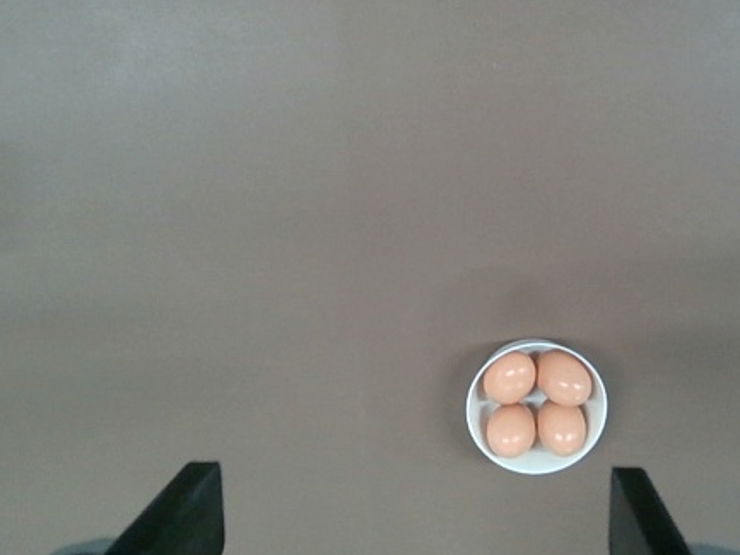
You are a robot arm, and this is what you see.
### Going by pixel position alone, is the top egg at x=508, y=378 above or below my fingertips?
above

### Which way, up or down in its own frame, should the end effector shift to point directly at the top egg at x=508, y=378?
down

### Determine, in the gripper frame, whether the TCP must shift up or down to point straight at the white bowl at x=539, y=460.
down

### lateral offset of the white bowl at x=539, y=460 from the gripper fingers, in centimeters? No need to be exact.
right: 8 centimeters

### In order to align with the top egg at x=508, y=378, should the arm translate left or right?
right

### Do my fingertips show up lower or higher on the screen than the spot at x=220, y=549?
higher

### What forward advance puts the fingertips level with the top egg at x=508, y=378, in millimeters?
374 millimeters

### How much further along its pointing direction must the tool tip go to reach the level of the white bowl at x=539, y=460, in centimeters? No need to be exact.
38 centimeters

